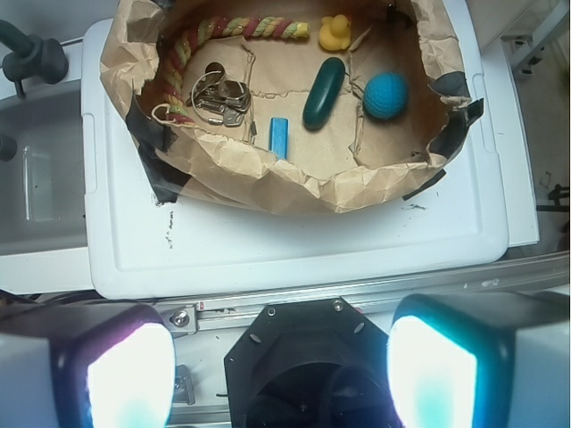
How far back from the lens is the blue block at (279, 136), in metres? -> 0.280 m
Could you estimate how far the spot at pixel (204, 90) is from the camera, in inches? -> 11.3 in
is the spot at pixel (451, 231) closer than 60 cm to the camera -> Yes
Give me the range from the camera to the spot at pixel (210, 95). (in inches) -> 11.3 in
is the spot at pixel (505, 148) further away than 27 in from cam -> No
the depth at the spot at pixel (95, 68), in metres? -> 0.295 m
